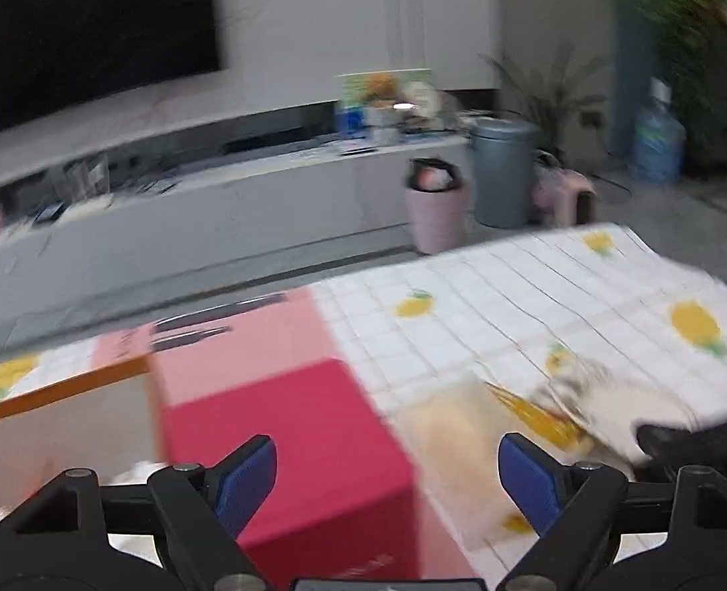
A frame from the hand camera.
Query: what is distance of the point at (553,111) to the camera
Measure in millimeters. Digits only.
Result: 1969
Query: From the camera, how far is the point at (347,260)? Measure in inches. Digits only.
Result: 66.2
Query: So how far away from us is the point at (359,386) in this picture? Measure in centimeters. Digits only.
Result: 27.8
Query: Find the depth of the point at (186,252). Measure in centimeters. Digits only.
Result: 167.4
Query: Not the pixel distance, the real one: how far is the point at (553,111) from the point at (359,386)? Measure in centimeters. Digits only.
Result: 207.5
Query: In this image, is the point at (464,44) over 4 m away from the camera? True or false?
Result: False
